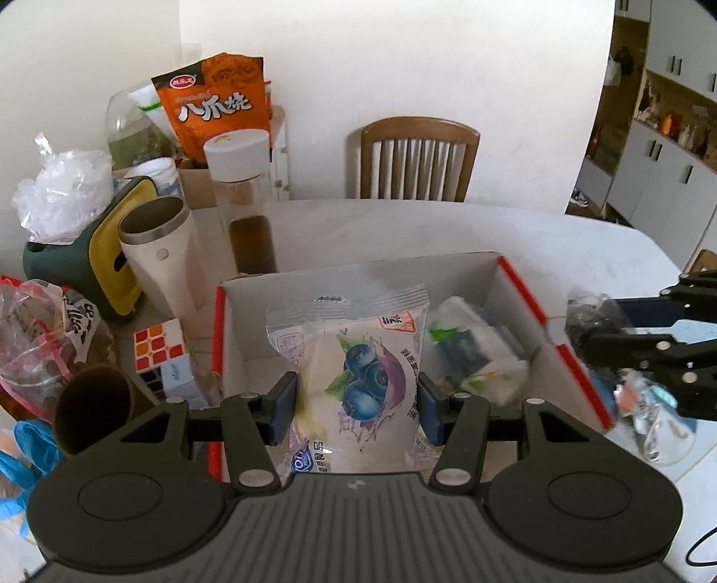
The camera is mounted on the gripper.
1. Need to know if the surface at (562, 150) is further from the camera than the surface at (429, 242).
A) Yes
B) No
A
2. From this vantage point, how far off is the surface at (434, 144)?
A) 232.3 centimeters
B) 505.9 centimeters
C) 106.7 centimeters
C
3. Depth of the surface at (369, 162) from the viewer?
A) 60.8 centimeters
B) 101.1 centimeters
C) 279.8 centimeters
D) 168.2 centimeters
B
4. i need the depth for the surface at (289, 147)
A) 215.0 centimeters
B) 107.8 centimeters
B
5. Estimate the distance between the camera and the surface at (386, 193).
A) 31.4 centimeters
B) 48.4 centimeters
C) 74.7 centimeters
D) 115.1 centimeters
D
